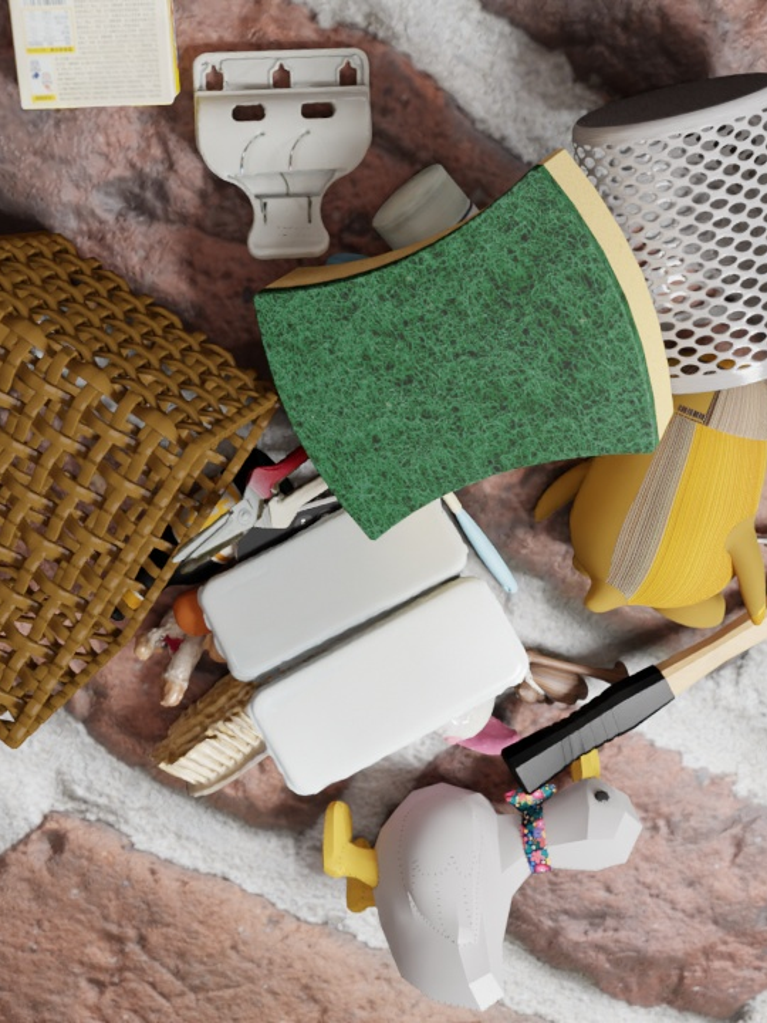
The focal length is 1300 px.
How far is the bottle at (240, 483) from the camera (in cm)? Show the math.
Edges: (133, 596), (305, 452)
Actual size parallel to the image plane ≈ 18.0 cm
Apparent size = √((305 − 133)² + (596 − 452)²) = 224 px
Depth = focal length × actual size / apparent size = 1300 × 18.0 / 224 = 104.5 cm
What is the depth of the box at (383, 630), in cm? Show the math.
Edges: (249, 718), (496, 595)
Actual size parallel to the image plane ≈ 21.0 cm
Apparent size = √((496 − 249)² + (718 − 595)²) = 276 px
Depth = focal length × actual size / apparent size = 1300 × 21.0 / 276 = 98.9 cm
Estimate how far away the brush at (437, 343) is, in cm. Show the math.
Edges: (299, 440), (646, 282)
Actual size parallel to the image plane ≈ 26.1 cm
Apparent size = √((646 − 299)² + (440 − 282)²) = 381 px
Depth = focal length × actual size / apparent size = 1300 × 26.1 / 381 = 89.1 cm
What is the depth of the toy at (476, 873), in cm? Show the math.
Edges: (326, 873), (637, 815)
Actual size parallel to the image plane ≈ 27.2 cm
Apparent size = √((637 − 326)² + (873 − 815)²) = 316 px
Depth = focal length × actual size / apparent size = 1300 × 27.2 / 316 = 111.9 cm
